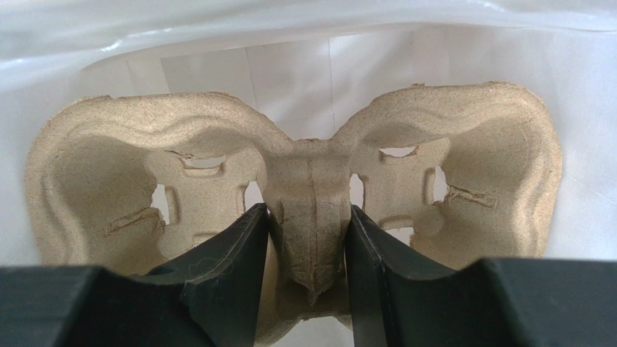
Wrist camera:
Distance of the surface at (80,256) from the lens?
4.7 in.
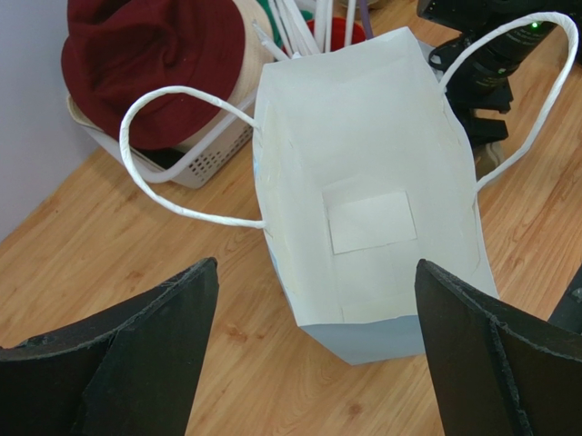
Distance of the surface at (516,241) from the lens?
18.1 in.
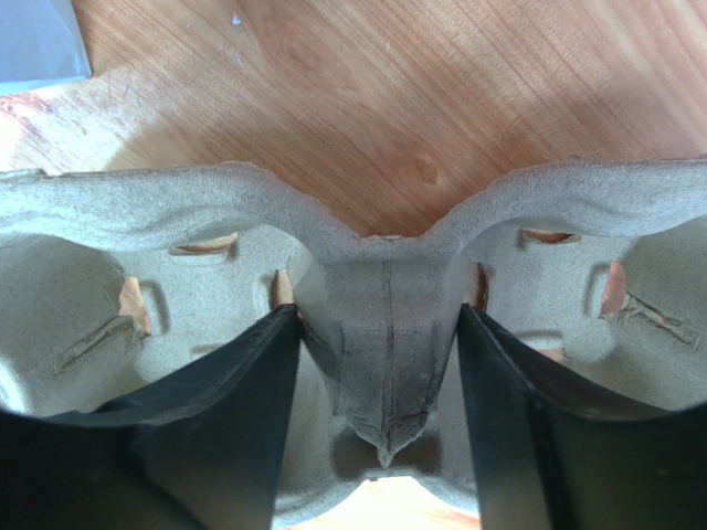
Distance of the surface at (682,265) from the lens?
5.1 in.
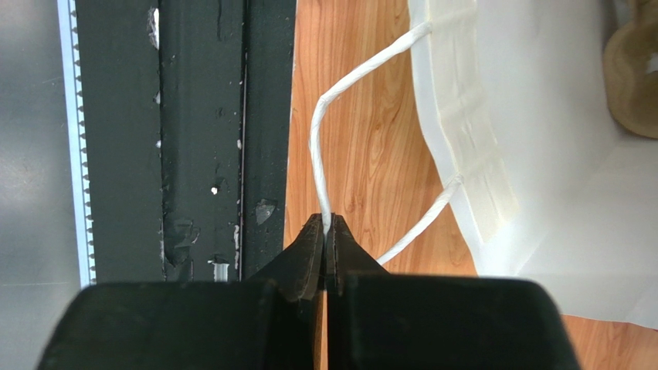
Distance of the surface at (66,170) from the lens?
10.1 in.
